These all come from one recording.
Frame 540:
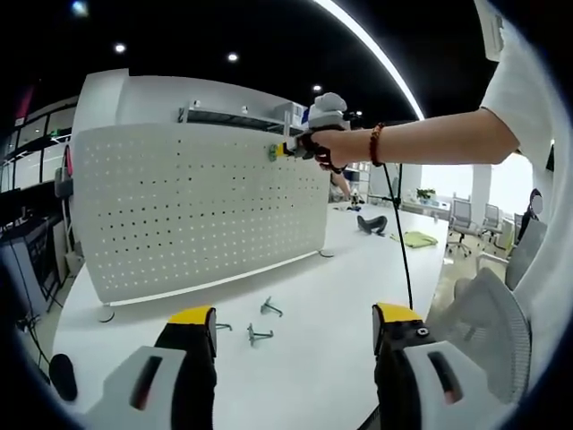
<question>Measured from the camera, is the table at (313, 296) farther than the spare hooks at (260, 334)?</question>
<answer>Yes</answer>
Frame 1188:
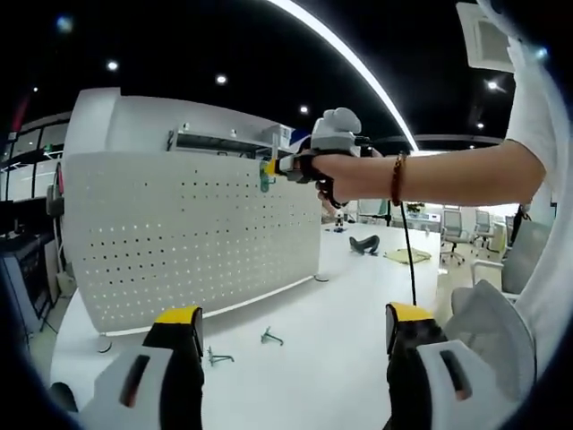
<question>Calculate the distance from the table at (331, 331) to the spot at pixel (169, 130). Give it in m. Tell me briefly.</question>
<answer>Approximately 2.965 m.</answer>
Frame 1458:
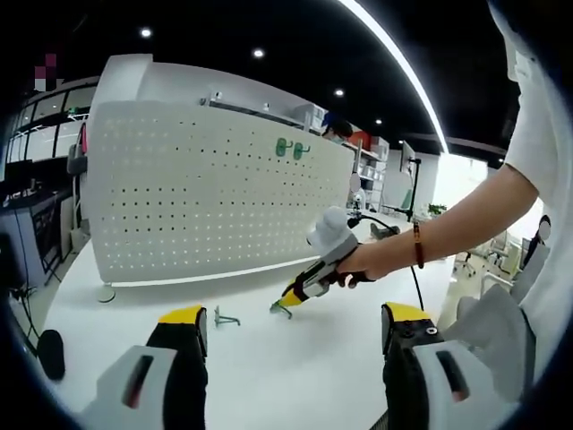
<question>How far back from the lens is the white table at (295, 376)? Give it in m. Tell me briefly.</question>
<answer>Roughly 0.195 m.</answer>
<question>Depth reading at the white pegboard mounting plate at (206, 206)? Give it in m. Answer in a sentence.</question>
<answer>Its depth is about 0.356 m.</answer>
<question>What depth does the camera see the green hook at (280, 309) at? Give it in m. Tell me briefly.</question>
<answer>0.344 m.</answer>
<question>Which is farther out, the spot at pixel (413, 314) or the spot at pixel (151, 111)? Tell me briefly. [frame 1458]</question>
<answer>Farther: the spot at pixel (151, 111)</answer>
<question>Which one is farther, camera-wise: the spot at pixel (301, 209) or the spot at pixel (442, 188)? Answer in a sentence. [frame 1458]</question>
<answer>It would be the spot at pixel (442, 188).</answer>
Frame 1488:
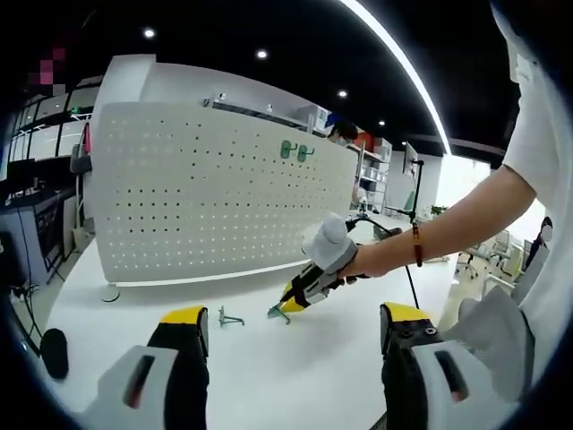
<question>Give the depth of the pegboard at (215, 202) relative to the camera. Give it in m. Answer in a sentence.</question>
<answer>I'd say 0.366 m.</answer>
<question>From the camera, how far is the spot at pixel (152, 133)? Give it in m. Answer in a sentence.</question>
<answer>It's 0.249 m away.</answer>
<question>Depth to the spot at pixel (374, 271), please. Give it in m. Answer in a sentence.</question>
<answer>It's 0.270 m away.</answer>
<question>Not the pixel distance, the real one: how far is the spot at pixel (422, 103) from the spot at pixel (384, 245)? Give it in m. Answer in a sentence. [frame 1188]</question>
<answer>The distance is about 3.499 m.</answer>
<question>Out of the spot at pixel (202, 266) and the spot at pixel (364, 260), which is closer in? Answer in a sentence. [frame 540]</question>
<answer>The spot at pixel (202, 266) is in front.</answer>
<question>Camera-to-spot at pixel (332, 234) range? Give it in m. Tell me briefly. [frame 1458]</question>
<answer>Around 0.283 m.</answer>
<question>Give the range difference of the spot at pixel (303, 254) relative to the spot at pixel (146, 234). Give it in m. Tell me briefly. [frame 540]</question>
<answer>By about 0.325 m.</answer>
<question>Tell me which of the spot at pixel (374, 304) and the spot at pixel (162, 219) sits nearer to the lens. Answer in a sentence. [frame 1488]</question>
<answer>I'd say the spot at pixel (162, 219).</answer>
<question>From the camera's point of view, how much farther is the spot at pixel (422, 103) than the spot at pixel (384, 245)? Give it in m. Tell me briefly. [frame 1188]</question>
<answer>1.467 m farther.</answer>
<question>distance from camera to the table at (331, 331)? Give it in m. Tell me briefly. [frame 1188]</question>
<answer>Roughly 0.357 m from the viewpoint.</answer>
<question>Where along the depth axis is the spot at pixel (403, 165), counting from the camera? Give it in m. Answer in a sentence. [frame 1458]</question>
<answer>Its depth is about 1.758 m.</answer>
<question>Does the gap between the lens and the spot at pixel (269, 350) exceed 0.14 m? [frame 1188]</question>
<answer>Yes</answer>
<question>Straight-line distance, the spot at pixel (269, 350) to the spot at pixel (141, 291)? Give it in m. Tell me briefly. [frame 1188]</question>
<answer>Approximately 0.279 m.</answer>
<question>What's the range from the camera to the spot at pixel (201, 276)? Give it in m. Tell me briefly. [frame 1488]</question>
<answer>Around 0.387 m.</answer>
